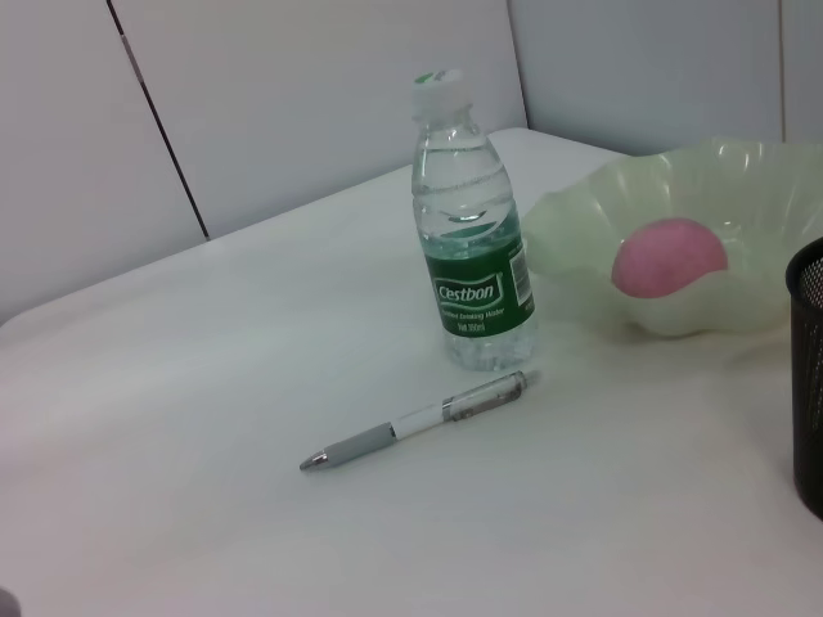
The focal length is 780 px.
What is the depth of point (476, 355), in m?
0.48
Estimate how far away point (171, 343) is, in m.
0.64
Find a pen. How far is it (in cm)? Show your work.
Pixel: (507, 388)
Endpoints: (299, 467), (538, 377)
Size in pixels = √((538 - 299)² + (467 - 377)²) = 255 px
Real size ≈ 15.1 cm
Depth = focal length · real size / size in pixels = 780 · 15.1 / 255 = 46.2 cm
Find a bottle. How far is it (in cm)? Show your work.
Pixel: (467, 219)
Endpoints: (435, 73), (499, 368)
Size in pixels = √((499 - 435)² + (368 - 73)²) = 302 px
Real size ≈ 18.2 cm
Depth = focal length · real size / size in pixels = 780 · 18.2 / 302 = 47.0 cm
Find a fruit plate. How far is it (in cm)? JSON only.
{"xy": [755, 193], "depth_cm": 54.5}
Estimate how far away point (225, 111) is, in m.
0.82
